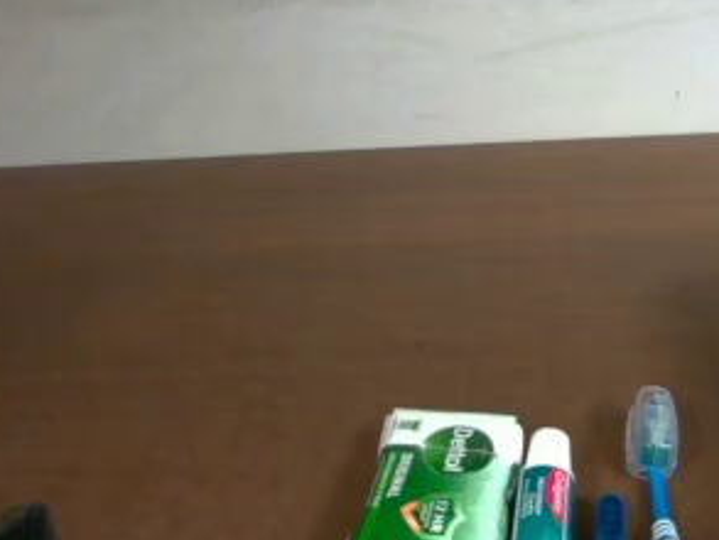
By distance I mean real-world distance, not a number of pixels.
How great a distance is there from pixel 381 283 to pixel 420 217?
0.268 ft

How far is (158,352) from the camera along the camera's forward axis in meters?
0.44

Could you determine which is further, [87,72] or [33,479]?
[87,72]

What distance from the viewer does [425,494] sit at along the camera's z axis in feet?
0.94

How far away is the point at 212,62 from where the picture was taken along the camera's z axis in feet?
2.03

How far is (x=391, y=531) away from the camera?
27.6 centimetres

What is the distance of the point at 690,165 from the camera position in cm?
55.5

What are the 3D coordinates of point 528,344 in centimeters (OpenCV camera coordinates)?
(8.8, 3.9, 40.4)

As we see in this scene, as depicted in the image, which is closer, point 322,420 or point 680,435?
point 680,435

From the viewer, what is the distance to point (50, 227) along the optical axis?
586 millimetres

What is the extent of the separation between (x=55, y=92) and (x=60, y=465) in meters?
0.37

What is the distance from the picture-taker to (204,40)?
611mm

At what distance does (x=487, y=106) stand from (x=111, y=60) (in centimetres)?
28.9

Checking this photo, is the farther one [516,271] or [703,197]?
[703,197]

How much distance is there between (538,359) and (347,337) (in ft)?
0.34

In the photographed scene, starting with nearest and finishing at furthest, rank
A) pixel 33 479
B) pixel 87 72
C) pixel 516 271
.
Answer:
pixel 33 479 → pixel 516 271 → pixel 87 72

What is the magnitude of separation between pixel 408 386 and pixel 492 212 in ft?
0.59

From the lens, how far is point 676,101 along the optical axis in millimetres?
586

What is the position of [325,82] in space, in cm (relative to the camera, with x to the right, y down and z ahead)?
(-2.4, -14.4, 61.6)

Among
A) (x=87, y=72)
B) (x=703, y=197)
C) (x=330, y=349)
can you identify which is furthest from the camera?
(x=87, y=72)

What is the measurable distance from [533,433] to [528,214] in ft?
0.67

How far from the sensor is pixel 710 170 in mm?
544

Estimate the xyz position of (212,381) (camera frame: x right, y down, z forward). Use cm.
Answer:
(-7.2, 5.6, 41.3)
